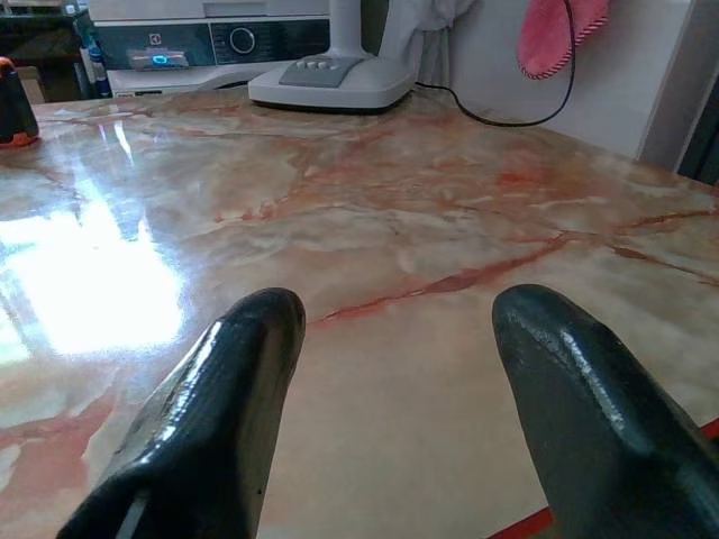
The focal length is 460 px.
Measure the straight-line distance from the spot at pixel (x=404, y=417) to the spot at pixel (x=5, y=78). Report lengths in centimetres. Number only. 56.7
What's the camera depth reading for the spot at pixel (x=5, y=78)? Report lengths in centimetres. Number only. 48.7
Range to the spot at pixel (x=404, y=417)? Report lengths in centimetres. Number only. 19.9
